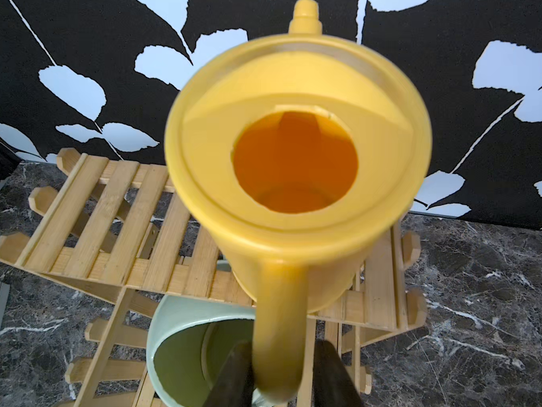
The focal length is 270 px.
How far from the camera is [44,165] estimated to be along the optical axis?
616 mm

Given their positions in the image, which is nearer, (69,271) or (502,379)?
(69,271)

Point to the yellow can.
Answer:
[298, 151]

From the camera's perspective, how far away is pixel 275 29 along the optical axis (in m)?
0.288

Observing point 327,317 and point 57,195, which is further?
point 57,195

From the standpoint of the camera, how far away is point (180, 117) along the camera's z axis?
3.13 inches

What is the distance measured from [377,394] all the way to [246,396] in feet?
1.327

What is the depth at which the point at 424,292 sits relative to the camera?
0.442 metres

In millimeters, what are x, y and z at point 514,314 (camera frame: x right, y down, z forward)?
(388, 164, 417)

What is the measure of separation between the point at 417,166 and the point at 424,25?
26.9cm

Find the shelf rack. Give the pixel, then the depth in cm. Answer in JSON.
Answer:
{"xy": [107, 233], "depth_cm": 22.3}

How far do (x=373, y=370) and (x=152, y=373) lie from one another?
32.5cm

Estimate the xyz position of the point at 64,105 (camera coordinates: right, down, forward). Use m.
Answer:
(-0.339, -0.150, 0.449)

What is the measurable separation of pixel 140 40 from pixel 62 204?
21.2cm

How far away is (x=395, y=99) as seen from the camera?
0.078 meters

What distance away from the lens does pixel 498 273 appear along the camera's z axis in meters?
0.447

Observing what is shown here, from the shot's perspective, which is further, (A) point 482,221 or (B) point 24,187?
(B) point 24,187

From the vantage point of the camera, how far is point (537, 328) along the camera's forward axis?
0.406m

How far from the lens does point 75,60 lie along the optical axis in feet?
1.214
